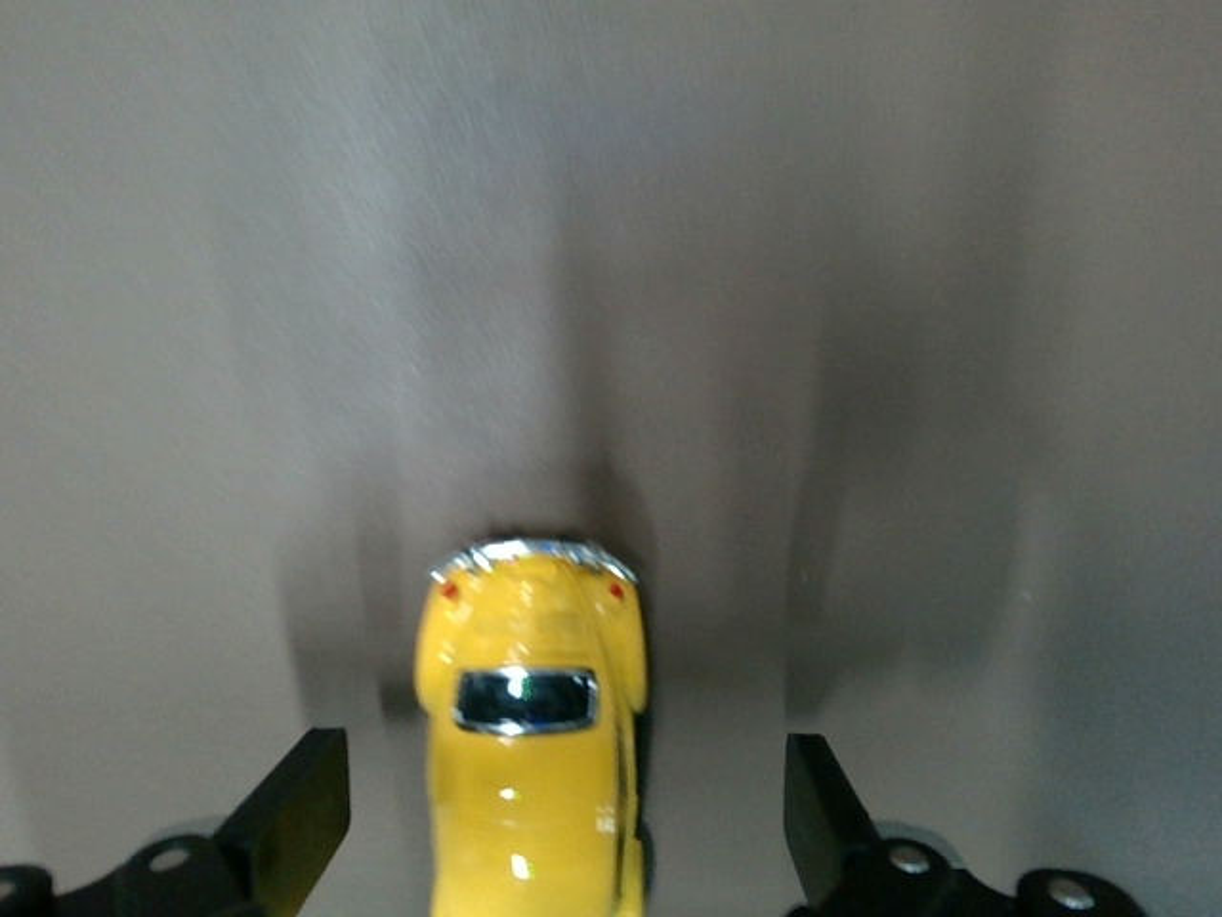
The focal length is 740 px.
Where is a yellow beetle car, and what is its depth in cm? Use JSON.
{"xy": [531, 682], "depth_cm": 13.1}
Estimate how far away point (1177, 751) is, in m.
0.173
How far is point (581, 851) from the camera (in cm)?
13.4
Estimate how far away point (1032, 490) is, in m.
0.154
